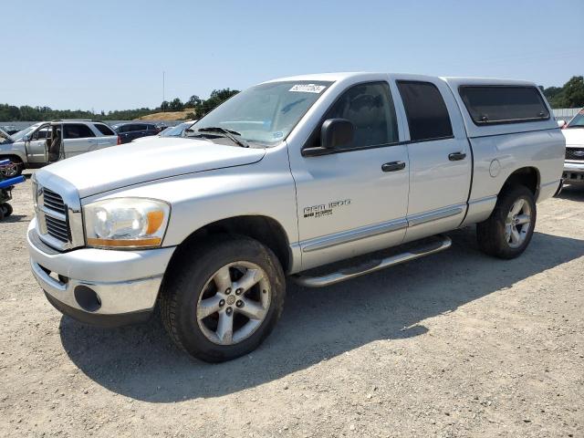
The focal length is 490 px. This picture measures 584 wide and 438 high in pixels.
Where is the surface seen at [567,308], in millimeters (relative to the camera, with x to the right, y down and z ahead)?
(2320, 758, 4109)

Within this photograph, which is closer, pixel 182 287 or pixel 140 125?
pixel 182 287

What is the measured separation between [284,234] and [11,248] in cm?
428

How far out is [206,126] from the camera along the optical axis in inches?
167

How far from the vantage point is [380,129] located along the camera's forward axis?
4.04 m

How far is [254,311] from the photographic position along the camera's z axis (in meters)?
3.34

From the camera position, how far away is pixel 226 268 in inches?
124

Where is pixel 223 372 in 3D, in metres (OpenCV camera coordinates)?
(-0.45, 0.99, 3.15)

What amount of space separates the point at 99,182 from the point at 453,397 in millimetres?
2474

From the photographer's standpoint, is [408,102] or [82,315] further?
[408,102]

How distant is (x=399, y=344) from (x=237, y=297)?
121cm

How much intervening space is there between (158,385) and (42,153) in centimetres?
1421

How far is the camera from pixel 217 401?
285 centimetres

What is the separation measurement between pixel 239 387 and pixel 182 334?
48 centimetres

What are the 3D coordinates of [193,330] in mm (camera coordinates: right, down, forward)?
(-616, 702, 3059)

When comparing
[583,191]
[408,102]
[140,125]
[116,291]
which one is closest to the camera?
[116,291]

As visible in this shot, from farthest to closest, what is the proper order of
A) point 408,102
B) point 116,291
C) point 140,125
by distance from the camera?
point 140,125 > point 408,102 > point 116,291

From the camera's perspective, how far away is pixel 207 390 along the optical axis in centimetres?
297

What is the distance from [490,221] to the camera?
516cm

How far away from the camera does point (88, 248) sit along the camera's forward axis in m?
2.88

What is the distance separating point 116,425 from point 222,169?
1622 millimetres

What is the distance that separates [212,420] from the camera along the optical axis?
269cm

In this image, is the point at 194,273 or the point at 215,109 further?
the point at 215,109
